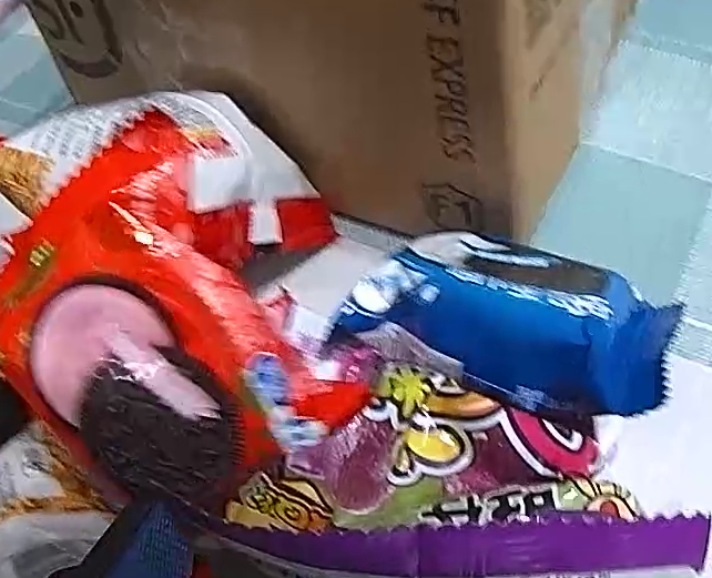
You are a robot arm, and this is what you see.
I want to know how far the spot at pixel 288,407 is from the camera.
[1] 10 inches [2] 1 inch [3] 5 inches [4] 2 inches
[3]
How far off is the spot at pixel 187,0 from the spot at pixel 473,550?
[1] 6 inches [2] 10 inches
[1]
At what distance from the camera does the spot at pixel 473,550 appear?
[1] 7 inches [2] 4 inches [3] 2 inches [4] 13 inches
[2]
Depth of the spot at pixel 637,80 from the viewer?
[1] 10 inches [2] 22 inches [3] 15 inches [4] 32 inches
[1]
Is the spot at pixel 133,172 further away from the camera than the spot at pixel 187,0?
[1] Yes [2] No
[2]
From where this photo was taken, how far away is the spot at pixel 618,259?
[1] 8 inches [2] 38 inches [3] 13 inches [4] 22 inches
[1]
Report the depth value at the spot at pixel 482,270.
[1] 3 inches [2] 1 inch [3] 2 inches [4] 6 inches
[4]
